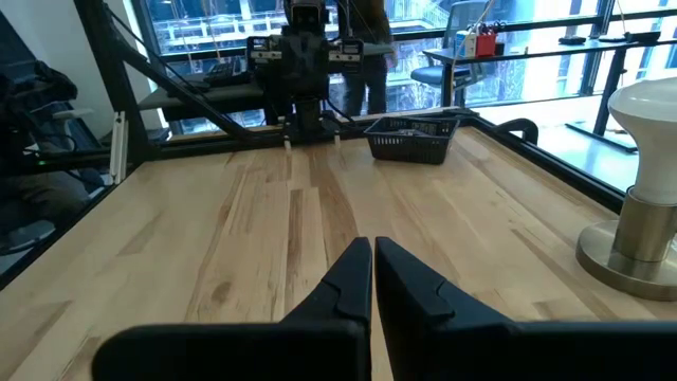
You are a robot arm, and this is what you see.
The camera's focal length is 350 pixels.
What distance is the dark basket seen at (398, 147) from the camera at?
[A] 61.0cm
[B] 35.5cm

[A]

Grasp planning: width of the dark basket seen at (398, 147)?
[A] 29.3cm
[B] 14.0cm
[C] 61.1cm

[B]

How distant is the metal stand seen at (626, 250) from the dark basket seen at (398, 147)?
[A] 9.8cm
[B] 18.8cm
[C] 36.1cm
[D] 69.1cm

[C]

